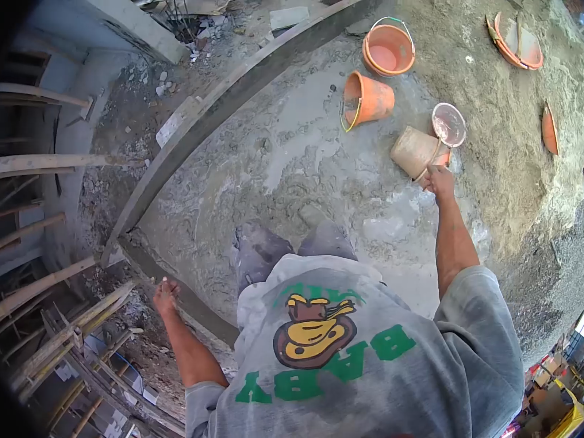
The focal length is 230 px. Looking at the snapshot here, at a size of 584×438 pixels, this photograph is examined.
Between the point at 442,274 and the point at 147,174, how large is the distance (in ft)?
3.923

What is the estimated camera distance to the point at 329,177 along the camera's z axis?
114.7cm

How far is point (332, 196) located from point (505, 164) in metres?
1.170

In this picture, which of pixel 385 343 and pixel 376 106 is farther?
pixel 376 106

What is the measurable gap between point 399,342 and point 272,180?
1.050m

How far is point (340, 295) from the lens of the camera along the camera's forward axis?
360 millimetres

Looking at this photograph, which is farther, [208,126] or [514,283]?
[514,283]

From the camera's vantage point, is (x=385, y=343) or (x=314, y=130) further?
(x=314, y=130)

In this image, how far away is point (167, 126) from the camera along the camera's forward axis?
95.6cm

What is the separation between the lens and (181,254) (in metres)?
1.145

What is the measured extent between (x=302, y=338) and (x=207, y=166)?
3.492 ft

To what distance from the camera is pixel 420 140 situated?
0.865 m

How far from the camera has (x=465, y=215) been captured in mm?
1099

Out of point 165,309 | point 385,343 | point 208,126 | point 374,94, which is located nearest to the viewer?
point 385,343

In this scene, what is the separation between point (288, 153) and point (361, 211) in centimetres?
49.2

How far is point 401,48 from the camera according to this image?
29.96 inches

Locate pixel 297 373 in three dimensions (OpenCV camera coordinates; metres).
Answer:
(0.002, 0.158, 0.191)

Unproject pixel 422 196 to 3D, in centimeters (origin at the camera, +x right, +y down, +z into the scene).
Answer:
(72.2, -12.6, 109.7)

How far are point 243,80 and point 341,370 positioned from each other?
1018 millimetres

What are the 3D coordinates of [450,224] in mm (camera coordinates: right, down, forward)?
(310, 12, 365)

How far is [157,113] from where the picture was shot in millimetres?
1115

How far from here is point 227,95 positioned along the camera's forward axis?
858mm

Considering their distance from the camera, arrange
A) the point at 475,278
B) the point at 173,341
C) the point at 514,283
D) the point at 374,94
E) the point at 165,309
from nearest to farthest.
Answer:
1. the point at 475,278
2. the point at 173,341
3. the point at 165,309
4. the point at 374,94
5. the point at 514,283
